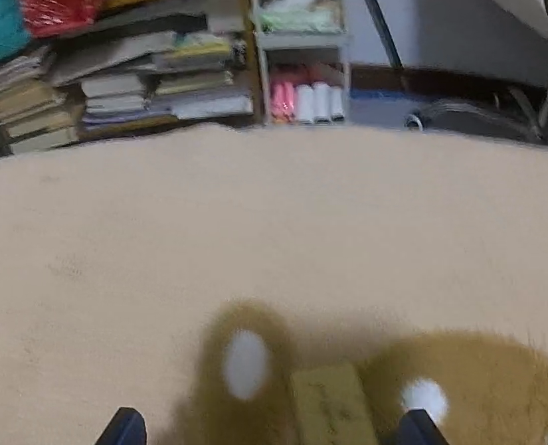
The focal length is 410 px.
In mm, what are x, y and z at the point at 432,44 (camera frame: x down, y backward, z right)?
(-550, -1078, 460)

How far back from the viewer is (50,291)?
204mm

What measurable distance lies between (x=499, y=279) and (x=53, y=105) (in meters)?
1.00

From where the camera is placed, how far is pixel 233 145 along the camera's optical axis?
0.29m

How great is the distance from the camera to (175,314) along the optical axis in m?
0.19

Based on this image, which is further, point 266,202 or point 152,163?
point 152,163

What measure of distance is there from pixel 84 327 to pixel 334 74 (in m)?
0.96

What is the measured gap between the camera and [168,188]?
257 mm

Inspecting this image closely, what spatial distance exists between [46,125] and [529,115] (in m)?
1.21

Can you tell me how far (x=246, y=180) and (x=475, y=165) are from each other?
158 mm

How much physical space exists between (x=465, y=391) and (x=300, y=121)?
867mm

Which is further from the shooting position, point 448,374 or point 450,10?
point 450,10

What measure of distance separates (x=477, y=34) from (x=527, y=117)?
1.066 feet

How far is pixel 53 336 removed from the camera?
183mm

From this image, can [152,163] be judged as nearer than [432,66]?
Yes

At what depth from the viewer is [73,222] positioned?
0.797 feet

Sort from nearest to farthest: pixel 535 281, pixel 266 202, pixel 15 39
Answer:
pixel 535 281
pixel 266 202
pixel 15 39

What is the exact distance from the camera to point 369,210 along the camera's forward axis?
23.0cm

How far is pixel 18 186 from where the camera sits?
0.935ft

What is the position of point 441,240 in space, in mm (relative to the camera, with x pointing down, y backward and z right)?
(7, -212, 91)

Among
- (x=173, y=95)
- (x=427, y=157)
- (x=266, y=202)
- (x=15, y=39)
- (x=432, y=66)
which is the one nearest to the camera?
(x=266, y=202)

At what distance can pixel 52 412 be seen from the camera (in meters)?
0.15

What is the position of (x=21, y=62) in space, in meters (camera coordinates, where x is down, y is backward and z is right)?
(-0.407, -0.776, -0.574)
